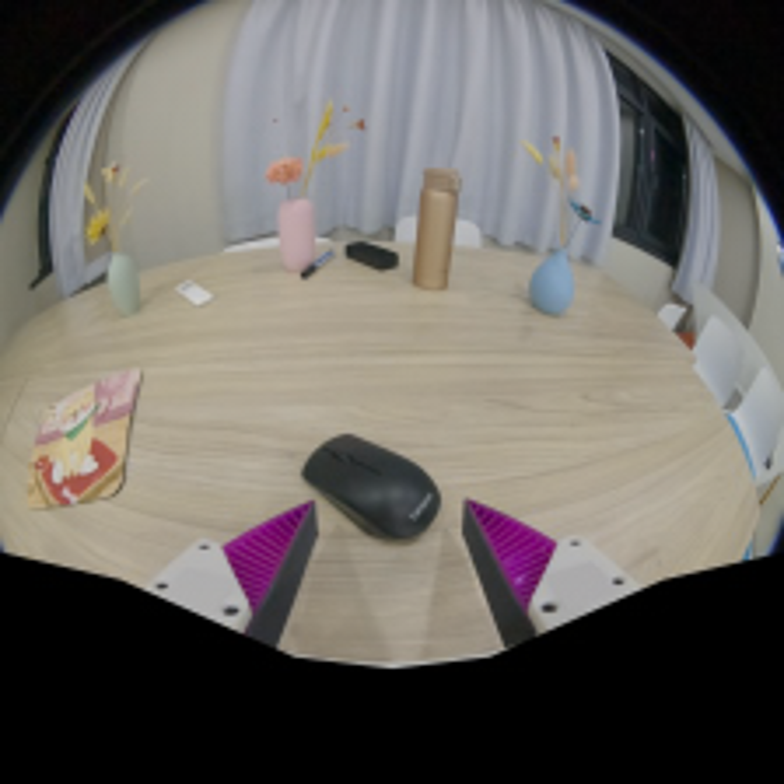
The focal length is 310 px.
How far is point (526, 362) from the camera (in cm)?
38.1
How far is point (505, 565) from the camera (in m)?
0.093
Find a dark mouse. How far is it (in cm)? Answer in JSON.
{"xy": [383, 491], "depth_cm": 19.7}
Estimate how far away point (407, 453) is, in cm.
26.3
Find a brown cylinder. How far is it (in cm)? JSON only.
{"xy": [442, 187], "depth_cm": 39.4}
